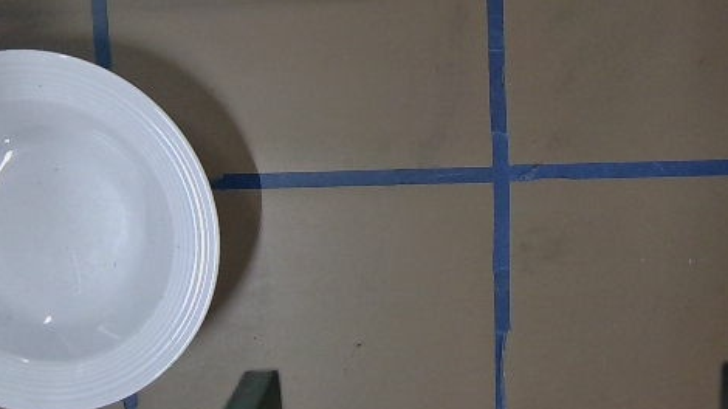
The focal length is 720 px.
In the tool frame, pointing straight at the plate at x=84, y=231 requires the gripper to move down.
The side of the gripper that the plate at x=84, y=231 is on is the left.
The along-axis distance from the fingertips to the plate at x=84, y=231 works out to 29 centimetres.
